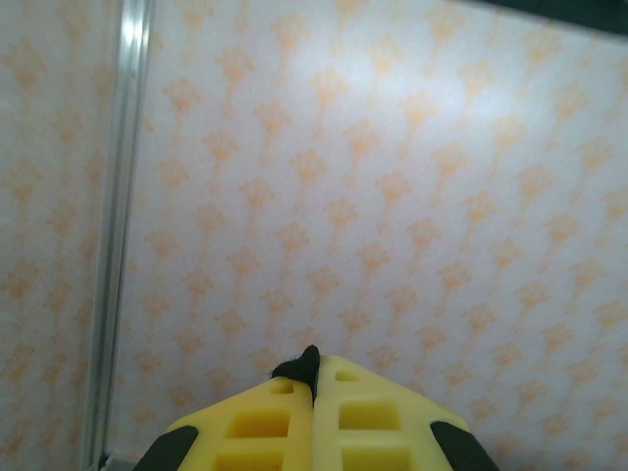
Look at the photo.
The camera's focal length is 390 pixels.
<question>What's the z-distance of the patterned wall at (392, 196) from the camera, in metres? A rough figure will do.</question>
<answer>Close to 0.63 m.</answer>
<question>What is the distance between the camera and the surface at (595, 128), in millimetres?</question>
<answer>I'd say 582 mm.</answer>
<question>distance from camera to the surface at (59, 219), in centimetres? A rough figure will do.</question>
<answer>About 50 cm.</answer>
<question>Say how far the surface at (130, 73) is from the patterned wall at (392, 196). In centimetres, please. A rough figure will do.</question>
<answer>Best guess: 43 cm.</answer>
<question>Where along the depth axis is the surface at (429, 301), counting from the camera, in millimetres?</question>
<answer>Around 674 mm.</answer>
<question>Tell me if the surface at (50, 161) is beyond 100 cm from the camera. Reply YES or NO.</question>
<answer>NO</answer>
